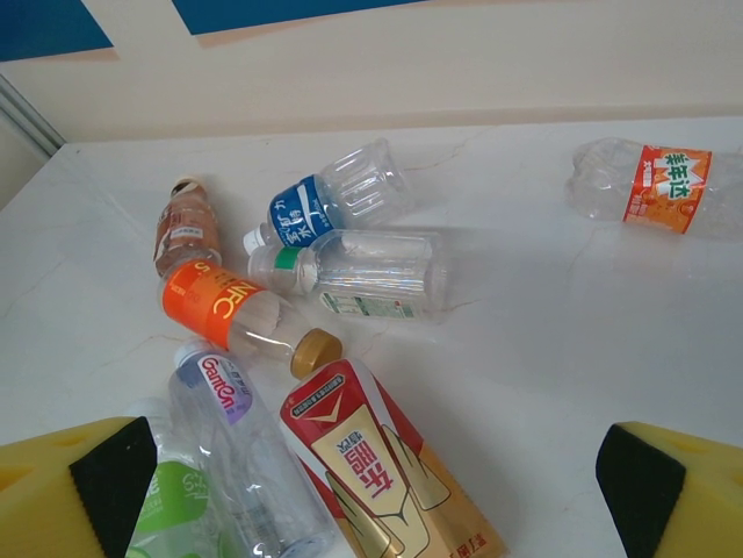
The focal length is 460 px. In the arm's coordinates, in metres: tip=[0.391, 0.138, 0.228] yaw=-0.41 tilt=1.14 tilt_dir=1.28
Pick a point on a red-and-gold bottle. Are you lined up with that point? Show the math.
Red-and-gold bottle: at (372, 465)
Going straight down, the gripper lands at: (457, 546)
Error right in the image ≈ -0.041 m
Error up in the image ≈ 0.038 m
Image right, in the arm's axes = (cos(yaw), sin(yaw)) = (cos(-0.41), sin(-0.41)) = (0.917, -0.399)
Image up, in the arm's axes = (-sin(yaw), cos(yaw)) = (0.399, 0.917)
Move = error right × image right + error up × image up = -0.041 × (0.917, -0.399) + 0.038 × (0.399, 0.917) = (-0.022, 0.051) m
New position = tip + move = (0.391, 0.138) + (-0.022, 0.051) = (0.369, 0.189) m
Distance to move = √((-0.022)² + 0.051²) = 0.056 m
Lined up (within 0.02 m)? 0.056 ≥ 0.02, so no
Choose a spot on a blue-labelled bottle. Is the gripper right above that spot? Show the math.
Blue-labelled bottle: at (331, 198)
Going straight down, the gripper lands at: (457, 546)
Error right in the image ≈ -0.079 m
Error up in the image ≈ 0.259 m
Image right, in the arm's axes = (cos(yaw), sin(yaw)) = (cos(-0.41), sin(-0.41)) = (0.917, -0.399)
Image up, in the arm's axes = (-sin(yaw), cos(yaw)) = (0.399, 0.917)
Move = error right × image right + error up × image up = -0.079 × (0.917, -0.399) + 0.259 × (0.399, 0.917) = (0.031, 0.269) m
New position = tip + move = (0.391, 0.138) + (0.031, 0.269) = (0.422, 0.407) m
Distance to move = √(0.031² + 0.269²) = 0.271 m
Lined up (within 0.02 m)? 0.271 ≥ 0.02, so no
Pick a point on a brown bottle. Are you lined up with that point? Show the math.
Brown bottle: at (187, 233)
Going straight down, the gripper lands at: (457, 546)
Error right in the image ≈ -0.212 m
Error up in the image ≈ 0.247 m
Image right, in the arm's axes = (cos(yaw), sin(yaw)) = (cos(-0.41), sin(-0.41)) = (0.917, -0.399)
Image up, in the arm's axes = (-sin(yaw), cos(yaw)) = (0.399, 0.917)
Move = error right × image right + error up × image up = -0.212 × (0.917, -0.399) + 0.247 × (0.399, 0.917) = (-0.096, 0.311) m
New position = tip + move = (0.391, 0.138) + (-0.096, 0.311) = (0.295, 0.449) m
Distance to move = √((-0.096)² + 0.311²) = 0.325 m
Lined up (within 0.02 m)? 0.325 ≥ 0.02, so no
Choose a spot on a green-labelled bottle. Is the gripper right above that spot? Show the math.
Green-labelled bottle: at (168, 519)
Going straight down, the gripper lands at: (457, 546)
Error right in the image ≈ -0.165 m
Error up in the image ≈ 0.018 m
Image right, in the arm's axes = (cos(yaw), sin(yaw)) = (cos(-0.41), sin(-0.41)) = (0.917, -0.399)
Image up, in the arm's axes = (-sin(yaw), cos(yaw)) = (0.399, 0.917)
Move = error right × image right + error up × image up = -0.165 × (0.917, -0.399) + 0.018 × (0.399, 0.917) = (-0.144, 0.082) m
New position = tip + move = (0.391, 0.138) + (-0.144, 0.082) = (0.247, 0.220) m
Distance to move = √((-0.144)² + 0.082²) = 0.166 m
Lined up (within 0.02 m)? 0.166 ≥ 0.02, so no
